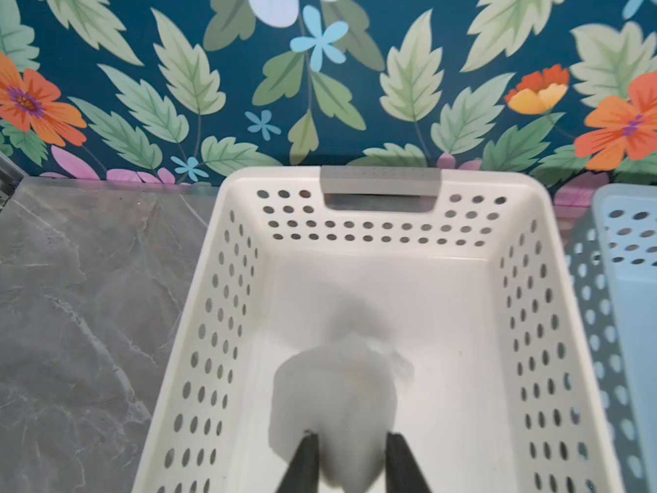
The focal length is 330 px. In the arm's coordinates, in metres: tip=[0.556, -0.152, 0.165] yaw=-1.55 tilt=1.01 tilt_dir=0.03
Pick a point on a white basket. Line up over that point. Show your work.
White basket: pixel (449, 279)
Going straight down, the gripper lands at: (359, 465)
Error right in the picture ≈ 0.074 m
Error up in the picture ≈ 0.120 m
Picture right, in the arm's axes = (cos(yaw), sin(yaw)) = (cos(-1.55), sin(-1.55)) = (0.021, -1.000)
Picture up, in the arm's axes = (-sin(yaw), cos(yaw)) = (1.000, 0.021)
Move = error right * picture right + error up * picture up = 0.074 * (0.021, -1.000) + 0.120 * (1.000, 0.021) = (0.122, -0.071) m
Target = tip + move = (0.556, -0.152) + (0.122, -0.071) = (0.678, -0.223) m
Distance to move = sqrt(0.122^2 + (-0.071)^2) = 0.141 m
Lined up before the move (within 0.02 m)? 0.141 >= 0.02, so no
